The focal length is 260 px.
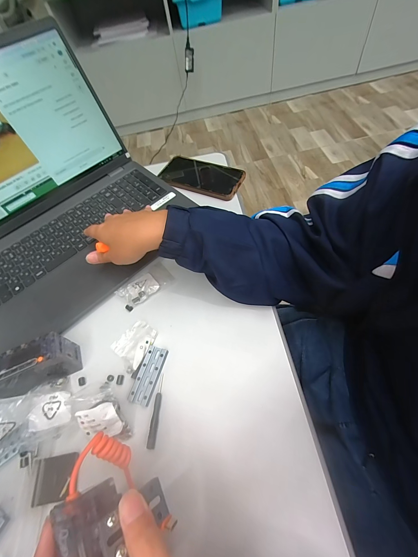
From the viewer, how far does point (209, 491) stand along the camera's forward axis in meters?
0.25

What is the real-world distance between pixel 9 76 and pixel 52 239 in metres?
0.25

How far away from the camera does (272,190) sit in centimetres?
129.0

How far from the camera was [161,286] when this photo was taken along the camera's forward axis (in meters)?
0.36

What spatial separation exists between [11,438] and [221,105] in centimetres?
193.0

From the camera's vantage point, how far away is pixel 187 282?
36.6cm

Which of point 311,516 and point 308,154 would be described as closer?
point 311,516

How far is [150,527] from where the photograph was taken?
15.7 centimetres

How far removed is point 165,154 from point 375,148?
1.21 meters

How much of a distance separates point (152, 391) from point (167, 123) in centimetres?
185.3

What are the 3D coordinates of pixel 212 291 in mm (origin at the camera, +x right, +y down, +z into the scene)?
(5, 17, 352)

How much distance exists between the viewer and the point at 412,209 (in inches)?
7.08

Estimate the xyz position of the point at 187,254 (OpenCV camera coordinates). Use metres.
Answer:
(-0.025, -0.028, 0.296)

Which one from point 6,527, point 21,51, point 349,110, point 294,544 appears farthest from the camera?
point 349,110

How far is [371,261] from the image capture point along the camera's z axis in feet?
0.81

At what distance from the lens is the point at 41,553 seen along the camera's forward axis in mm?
166

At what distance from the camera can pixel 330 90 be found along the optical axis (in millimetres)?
1707

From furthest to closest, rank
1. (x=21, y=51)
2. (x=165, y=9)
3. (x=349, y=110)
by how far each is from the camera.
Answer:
(x=349, y=110), (x=165, y=9), (x=21, y=51)

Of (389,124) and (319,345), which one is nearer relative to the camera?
(319,345)

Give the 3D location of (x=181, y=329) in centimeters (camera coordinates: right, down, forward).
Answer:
(-3.5, 6.6, 33.5)

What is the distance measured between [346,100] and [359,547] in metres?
2.21

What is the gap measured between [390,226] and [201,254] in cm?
18.1

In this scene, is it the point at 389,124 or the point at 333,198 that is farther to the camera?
the point at 389,124
